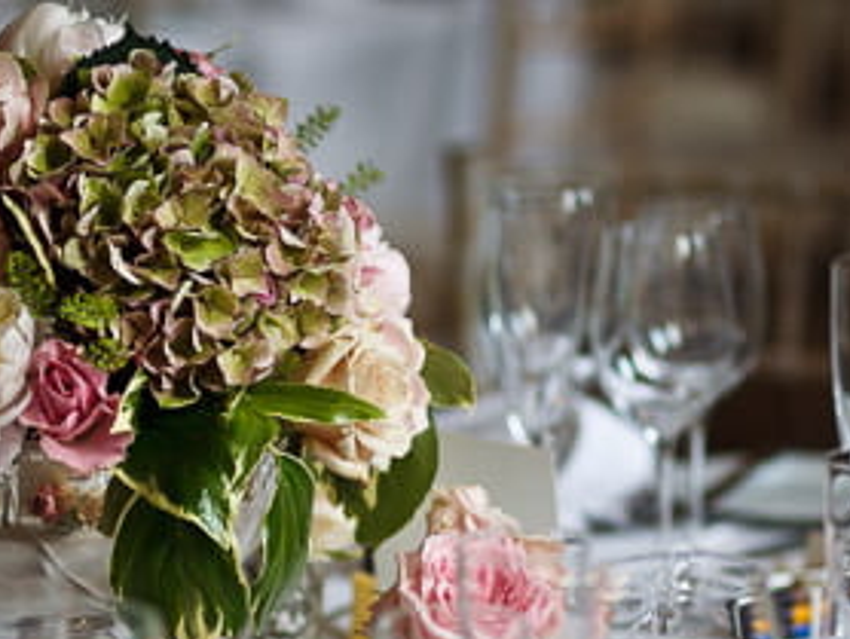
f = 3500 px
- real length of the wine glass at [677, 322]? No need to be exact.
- That's around 0.2 m.
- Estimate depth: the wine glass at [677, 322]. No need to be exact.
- About 2.1 m from the camera.
